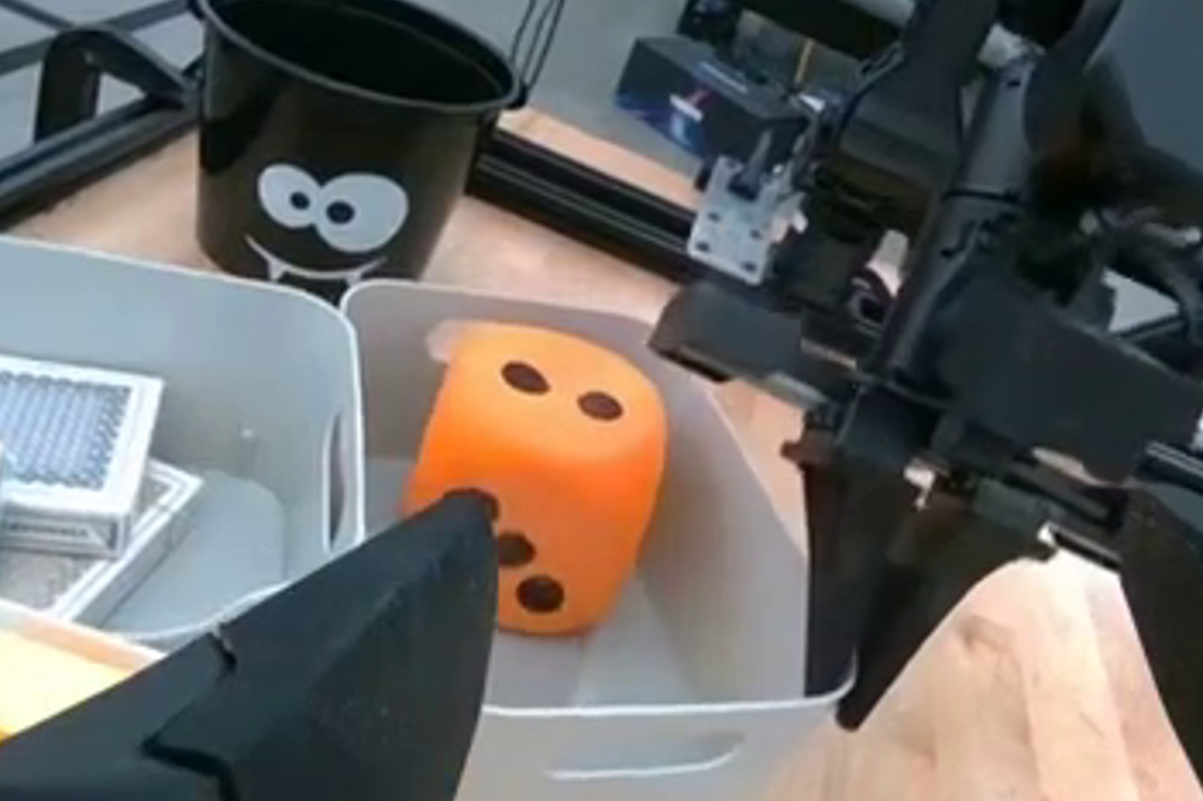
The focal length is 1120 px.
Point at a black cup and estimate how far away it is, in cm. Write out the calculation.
Pixel: (297, 91)
Endpoints: (200, 102), (465, 175)
Size in the image = √((465 - 200)² + (175 - 102)²) = 275 px
True size ≈ 11.8 cm
Depth = focal length × true size / size in the image = 1120 × 11.8 / 275 = 48.1 cm
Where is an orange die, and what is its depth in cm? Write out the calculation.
Pixel: (548, 417)
Endpoints: (424, 444), (646, 518)
Size in the image = √((646 - 424)² + (518 - 444)²) = 234 px
True size ≈ 7.9 cm
Depth = focal length × true size / size in the image = 1120 × 7.9 / 234 = 37.8 cm
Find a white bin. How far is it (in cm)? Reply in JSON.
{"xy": [647, 716], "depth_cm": 28.8}
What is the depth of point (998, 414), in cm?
28.0
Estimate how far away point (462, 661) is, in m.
0.095
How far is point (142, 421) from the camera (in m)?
0.360
